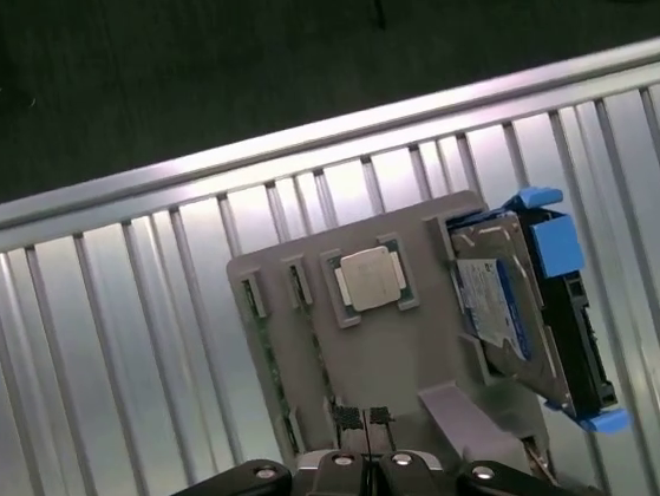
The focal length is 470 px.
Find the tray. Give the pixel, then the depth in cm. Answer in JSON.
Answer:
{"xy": [319, 315], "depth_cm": 36.3}

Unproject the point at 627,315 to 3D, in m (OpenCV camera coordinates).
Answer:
(0.246, 0.056, 0.375)

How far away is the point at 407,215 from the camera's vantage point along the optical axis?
368 mm

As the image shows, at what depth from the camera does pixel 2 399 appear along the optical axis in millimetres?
370

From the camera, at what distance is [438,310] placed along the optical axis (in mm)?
364

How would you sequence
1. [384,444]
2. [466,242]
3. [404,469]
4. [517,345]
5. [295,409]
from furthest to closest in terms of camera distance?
[295,409]
[466,242]
[517,345]
[384,444]
[404,469]

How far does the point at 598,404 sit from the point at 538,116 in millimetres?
249

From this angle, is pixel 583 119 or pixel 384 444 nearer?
pixel 384 444

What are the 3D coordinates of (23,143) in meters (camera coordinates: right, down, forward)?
(-0.801, -0.273, 1.219)

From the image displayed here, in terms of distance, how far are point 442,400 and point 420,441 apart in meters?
0.049

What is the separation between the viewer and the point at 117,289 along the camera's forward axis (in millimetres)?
372

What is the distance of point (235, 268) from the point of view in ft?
1.207

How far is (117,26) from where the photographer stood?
1238 mm

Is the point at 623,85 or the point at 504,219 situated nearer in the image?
the point at 504,219

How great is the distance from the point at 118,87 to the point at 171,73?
14.4 cm

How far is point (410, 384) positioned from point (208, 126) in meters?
1.030

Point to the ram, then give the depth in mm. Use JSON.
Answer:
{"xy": [272, 365], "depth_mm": 360}

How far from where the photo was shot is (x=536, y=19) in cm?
125.0

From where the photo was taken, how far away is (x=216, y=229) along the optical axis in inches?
14.72
